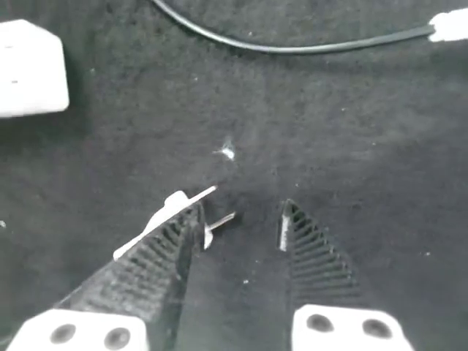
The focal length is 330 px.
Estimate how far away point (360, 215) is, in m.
0.126
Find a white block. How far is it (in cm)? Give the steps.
Pixel: (29, 69)
Opposite edges: (34, 25), (34, 113)
Apparent span = 113 − 25 = 88 px
True span ≈ 3.3 cm
Distance = focal length × true span ÷ apparent span = 330 × 3.3 ÷ 88 = 12.4 cm
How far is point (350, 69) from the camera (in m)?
0.122
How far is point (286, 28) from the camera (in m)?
0.123
